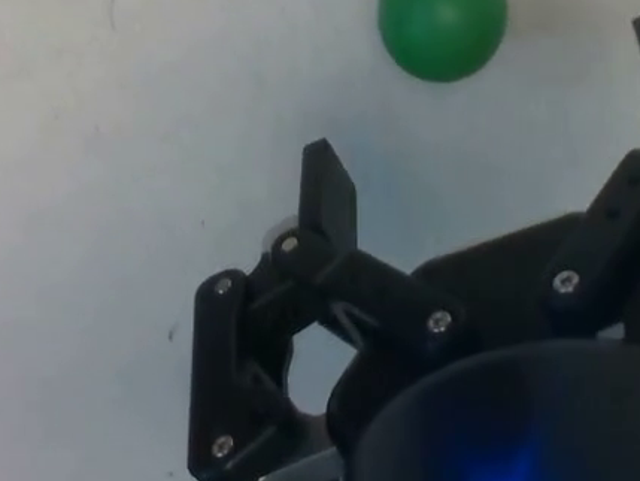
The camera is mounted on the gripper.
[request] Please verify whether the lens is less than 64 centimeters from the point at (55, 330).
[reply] Yes
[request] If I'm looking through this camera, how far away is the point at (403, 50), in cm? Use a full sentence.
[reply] From the lens, the point at (403, 50) is about 29.0 centimeters away.
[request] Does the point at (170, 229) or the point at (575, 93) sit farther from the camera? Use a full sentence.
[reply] Of the point at (170, 229) and the point at (575, 93), the camera is farther from the point at (170, 229).
